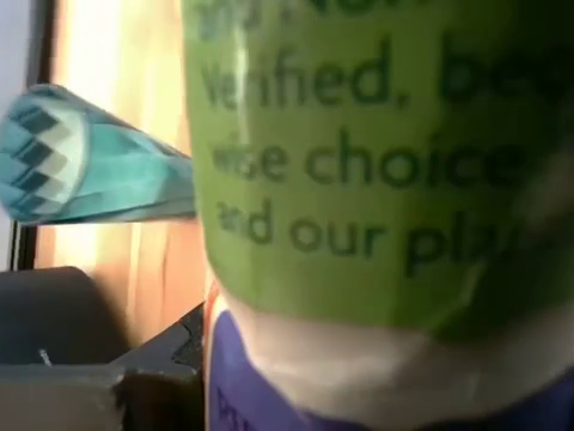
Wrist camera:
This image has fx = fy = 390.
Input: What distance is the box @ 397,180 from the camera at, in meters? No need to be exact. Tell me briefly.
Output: Close to 0.05 metres.
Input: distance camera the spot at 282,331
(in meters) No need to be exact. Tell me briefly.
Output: Around 0.06 metres.
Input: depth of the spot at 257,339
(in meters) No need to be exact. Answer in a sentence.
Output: The camera is 0.06 metres from the spot at 257,339.
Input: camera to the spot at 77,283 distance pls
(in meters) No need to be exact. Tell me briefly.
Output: Looks like 0.38 metres.
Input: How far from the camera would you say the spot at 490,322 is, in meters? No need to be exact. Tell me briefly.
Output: Looks like 0.06 metres.
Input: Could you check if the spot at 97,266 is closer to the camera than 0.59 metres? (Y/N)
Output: Y.
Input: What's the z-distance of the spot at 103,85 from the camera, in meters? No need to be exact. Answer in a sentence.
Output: The camera is 0.44 metres from the spot at 103,85.
